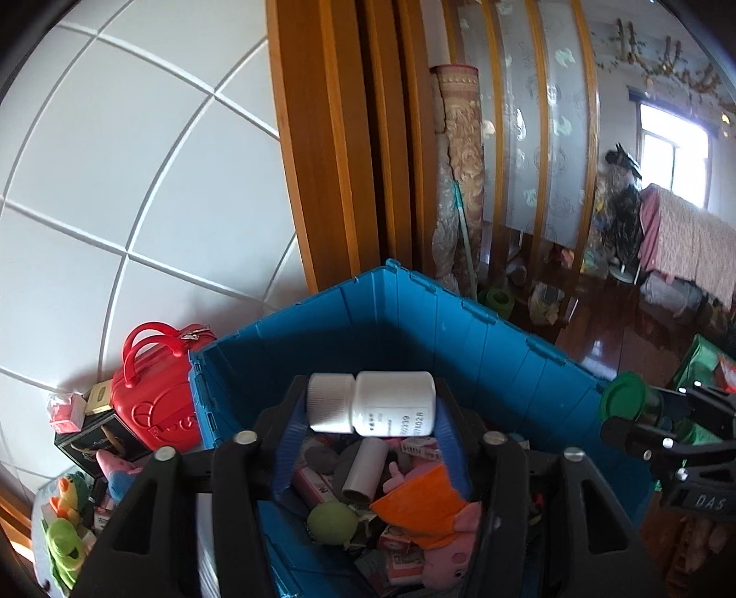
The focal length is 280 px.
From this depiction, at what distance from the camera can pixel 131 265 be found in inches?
18.97

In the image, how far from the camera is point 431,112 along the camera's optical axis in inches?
28.56

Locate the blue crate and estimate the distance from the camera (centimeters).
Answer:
[483,341], 39.8 centimeters

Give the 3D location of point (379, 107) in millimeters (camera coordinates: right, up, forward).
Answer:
(31, 547, 614)

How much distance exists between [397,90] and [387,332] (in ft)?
2.162

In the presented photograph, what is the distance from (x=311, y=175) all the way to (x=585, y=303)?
2634 millimetres

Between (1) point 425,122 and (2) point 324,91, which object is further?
(1) point 425,122

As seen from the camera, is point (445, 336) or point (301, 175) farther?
point (301, 175)

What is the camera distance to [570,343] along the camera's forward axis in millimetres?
1718

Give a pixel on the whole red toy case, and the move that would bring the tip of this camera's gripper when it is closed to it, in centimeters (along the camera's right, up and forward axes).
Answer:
[157,391], offset (-42.1, -12.5, 30.3)

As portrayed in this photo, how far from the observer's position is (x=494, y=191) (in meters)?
1.116

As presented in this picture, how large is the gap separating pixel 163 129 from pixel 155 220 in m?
0.218

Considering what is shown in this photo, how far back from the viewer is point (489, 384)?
41.5 centimetres

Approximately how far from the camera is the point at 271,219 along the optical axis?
705mm

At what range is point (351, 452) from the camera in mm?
410

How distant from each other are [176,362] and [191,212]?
1.139 ft

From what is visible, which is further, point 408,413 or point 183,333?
point 183,333

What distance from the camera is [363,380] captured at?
4.34 inches

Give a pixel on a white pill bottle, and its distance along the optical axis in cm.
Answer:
(373, 405), 10.5 cm

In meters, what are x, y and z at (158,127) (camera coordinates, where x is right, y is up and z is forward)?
(-0.465, 0.409, 0.393)
